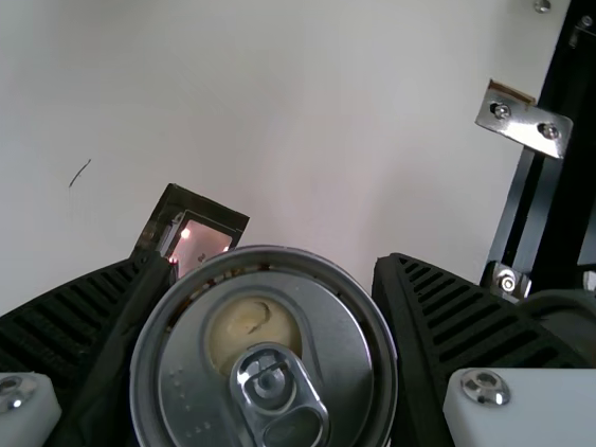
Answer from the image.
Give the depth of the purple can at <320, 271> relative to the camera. 101mm.
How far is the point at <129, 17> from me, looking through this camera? 297mm.
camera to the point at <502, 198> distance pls 295mm.
